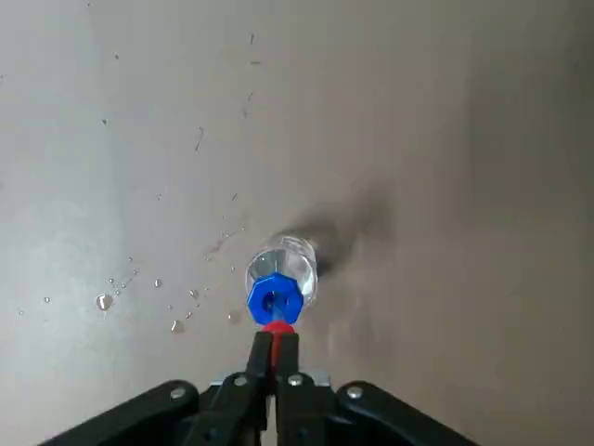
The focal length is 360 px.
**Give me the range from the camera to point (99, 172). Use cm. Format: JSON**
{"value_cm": 32.3}

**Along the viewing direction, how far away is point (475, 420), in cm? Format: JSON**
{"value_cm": 36.0}

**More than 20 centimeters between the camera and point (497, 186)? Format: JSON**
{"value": true}

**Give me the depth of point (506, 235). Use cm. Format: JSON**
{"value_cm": 32.9}

